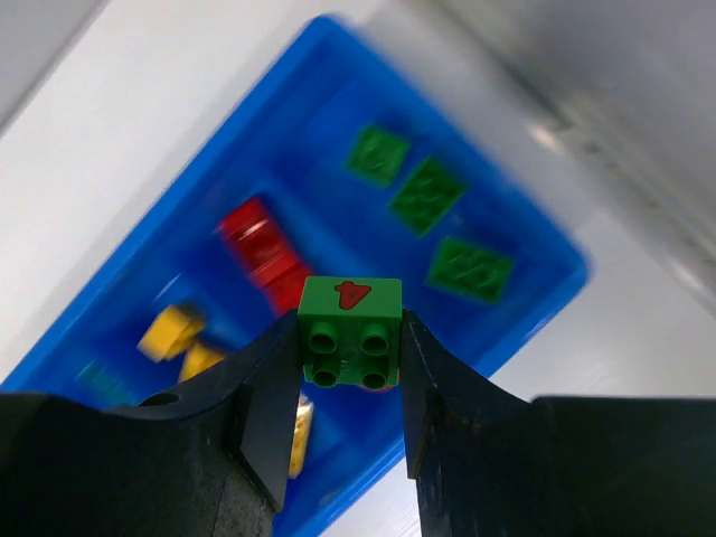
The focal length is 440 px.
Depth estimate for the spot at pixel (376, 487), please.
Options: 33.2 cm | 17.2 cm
33.2 cm
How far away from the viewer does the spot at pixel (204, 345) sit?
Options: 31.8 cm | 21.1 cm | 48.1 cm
31.8 cm
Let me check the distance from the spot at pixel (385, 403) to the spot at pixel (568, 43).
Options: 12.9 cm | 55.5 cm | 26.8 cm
26.8 cm
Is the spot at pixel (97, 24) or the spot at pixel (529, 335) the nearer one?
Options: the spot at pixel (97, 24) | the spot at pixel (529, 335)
the spot at pixel (529, 335)
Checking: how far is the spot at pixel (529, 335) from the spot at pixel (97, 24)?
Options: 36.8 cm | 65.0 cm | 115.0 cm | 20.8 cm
36.8 cm
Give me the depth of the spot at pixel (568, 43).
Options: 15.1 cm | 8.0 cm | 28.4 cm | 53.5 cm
28.4 cm
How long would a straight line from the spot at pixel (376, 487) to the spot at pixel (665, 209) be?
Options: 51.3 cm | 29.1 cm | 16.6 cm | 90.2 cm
29.1 cm
